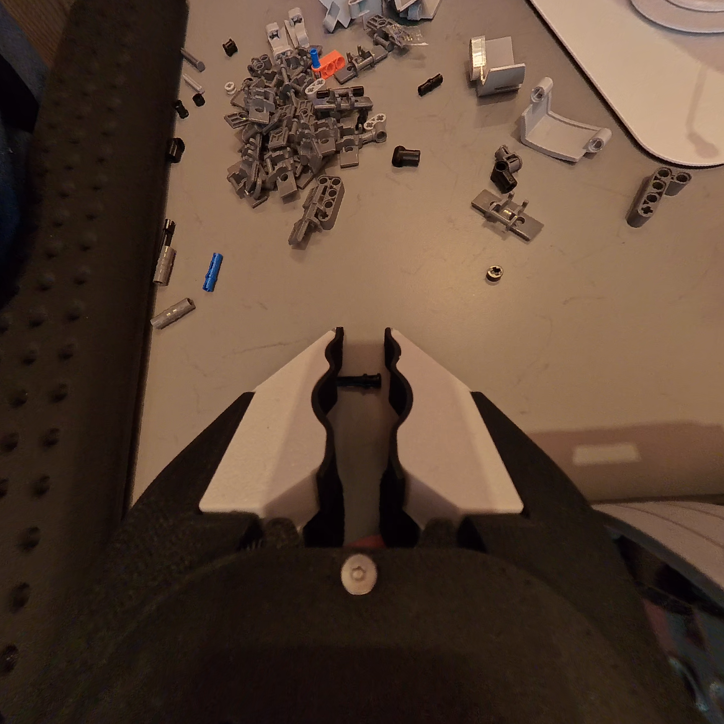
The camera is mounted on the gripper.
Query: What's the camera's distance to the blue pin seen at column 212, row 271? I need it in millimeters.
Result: 182 mm
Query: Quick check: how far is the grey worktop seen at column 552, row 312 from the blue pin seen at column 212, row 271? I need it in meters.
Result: 0.186 m
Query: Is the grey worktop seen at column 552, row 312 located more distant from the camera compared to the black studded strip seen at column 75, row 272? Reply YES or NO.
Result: NO
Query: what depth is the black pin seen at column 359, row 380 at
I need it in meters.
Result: 0.151 m
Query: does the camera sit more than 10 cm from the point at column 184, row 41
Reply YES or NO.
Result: YES
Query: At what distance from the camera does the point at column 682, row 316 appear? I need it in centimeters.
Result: 13.9 cm
